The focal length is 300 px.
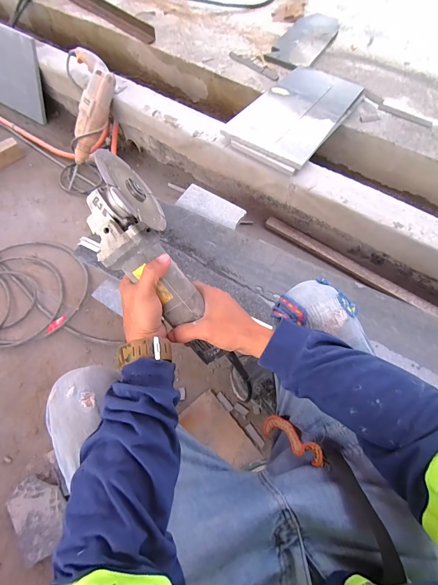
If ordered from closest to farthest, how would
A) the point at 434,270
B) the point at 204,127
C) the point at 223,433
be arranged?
the point at 223,433, the point at 434,270, the point at 204,127

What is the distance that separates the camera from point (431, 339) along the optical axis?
683 millimetres

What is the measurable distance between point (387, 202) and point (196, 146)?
64.9 cm

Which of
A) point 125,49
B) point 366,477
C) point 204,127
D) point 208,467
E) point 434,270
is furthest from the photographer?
point 125,49

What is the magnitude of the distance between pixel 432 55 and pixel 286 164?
1.01 meters

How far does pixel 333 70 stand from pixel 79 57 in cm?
99.1

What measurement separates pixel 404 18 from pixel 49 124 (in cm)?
165.8

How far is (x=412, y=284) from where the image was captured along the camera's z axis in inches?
38.23

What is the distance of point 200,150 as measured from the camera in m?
1.04

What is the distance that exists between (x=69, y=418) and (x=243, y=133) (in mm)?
910

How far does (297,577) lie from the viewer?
30.9 centimetres

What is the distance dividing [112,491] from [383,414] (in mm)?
287

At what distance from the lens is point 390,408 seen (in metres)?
0.32

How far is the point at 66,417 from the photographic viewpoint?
0.35 meters

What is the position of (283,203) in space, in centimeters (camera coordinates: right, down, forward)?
(22.3, -30.6, 101.6)

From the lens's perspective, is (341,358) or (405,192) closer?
(341,358)

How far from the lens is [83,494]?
28.3 centimetres

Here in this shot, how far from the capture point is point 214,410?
823 mm

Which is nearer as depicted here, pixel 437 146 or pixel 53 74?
pixel 437 146

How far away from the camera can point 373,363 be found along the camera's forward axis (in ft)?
1.12

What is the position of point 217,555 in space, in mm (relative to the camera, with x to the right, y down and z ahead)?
(-2, 268, 302)

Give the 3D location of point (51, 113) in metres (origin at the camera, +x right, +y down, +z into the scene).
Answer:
(-0.743, -0.792, 1.311)

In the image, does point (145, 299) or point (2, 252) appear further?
point (2, 252)
